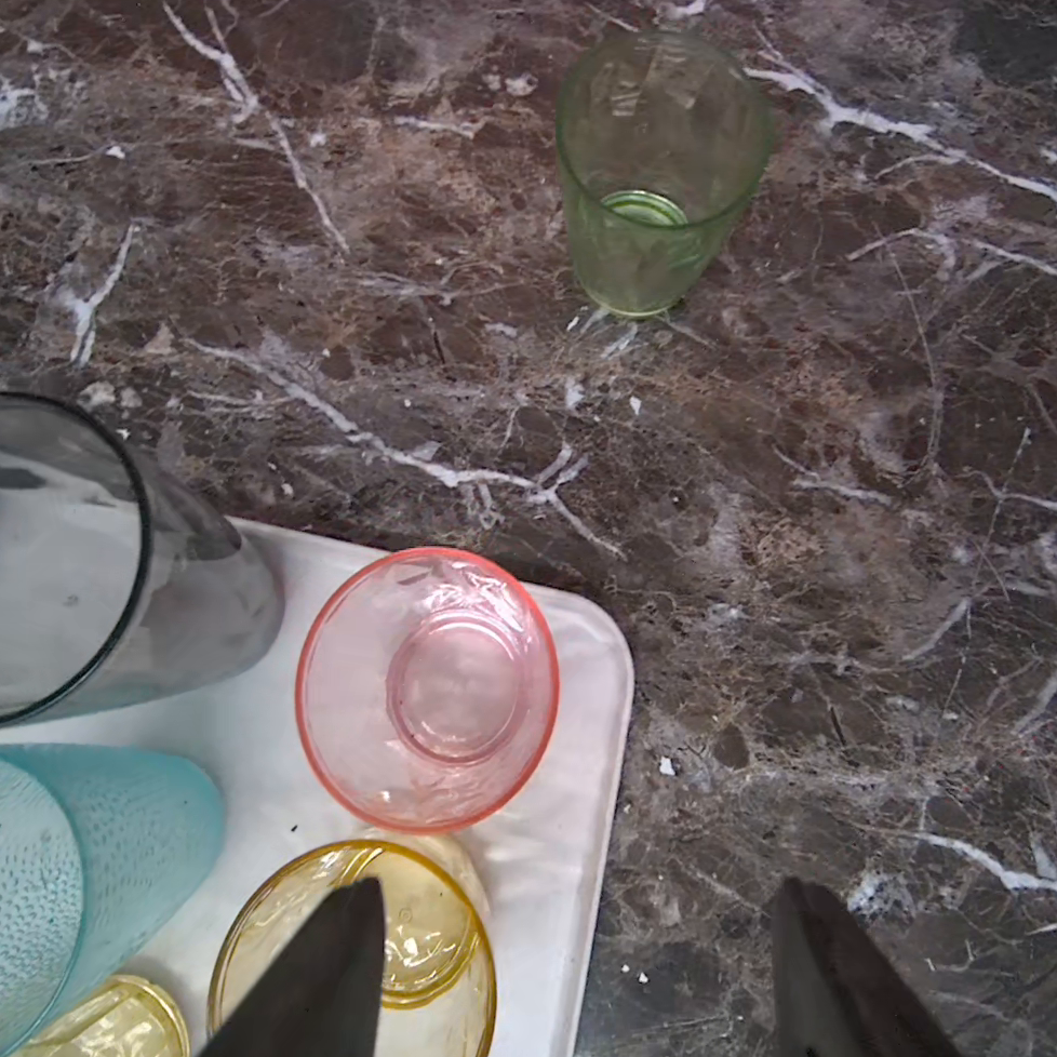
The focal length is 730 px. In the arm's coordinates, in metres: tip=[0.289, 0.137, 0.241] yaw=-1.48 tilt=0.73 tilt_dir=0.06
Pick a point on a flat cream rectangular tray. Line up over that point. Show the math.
Flat cream rectangular tray: pixel (589, 646)
Going straight down, the gripper lands at: (551, 783)
Gap right in the picture ≈ 0.017 m
Gap up in the picture ≈ 0.055 m
Picture right, in the arm's axes = (cos(yaw), sin(yaw)) = (cos(-1.48), sin(-1.48)) = (0.091, -0.996)
Picture up, in the arm's axes = (-sin(yaw), cos(yaw)) = (0.996, 0.091)
Move = gap right × picture right + gap up × picture up = 0.017 × (0.091, -0.996) + 0.055 × (0.996, 0.091) = (0.056, -0.012) m
Goal = tip + move = (0.289, 0.137) + (0.056, -0.012) = (0.345, 0.125) m
Distance to move = √(0.056² + (-0.012)²) = 0.057 m
Lined up before moving (within 0.02 m)? 0.057 ≥ 0.02, so no
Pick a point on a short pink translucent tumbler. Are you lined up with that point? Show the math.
Short pink translucent tumbler: pixel (432, 684)
Going straight down, the gripper lands at: (551, 783)
Gap right in the picture ≈ -0.053 m
Gap up in the picture ≈ 0.040 m
Picture right, in the arm's axes = (cos(yaw), sin(yaw)) = (cos(-1.48), sin(-1.48)) = (0.091, -0.996)
Picture up, in the arm's axes = (-sin(yaw), cos(yaw)) = (0.996, 0.091)
Move = gap right × picture right + gap up × picture up = -0.053 × (0.091, -0.996) + 0.040 × (0.996, 0.091) = (0.035, 0.056) m
Goal = tip + move = (0.289, 0.137) + (0.035, 0.056) = (0.324, 0.193) m
Distance to move = √(0.035² + 0.056²) = 0.066 m
Lined up (within 0.02 m)? 0.066 ≥ 0.02, so no
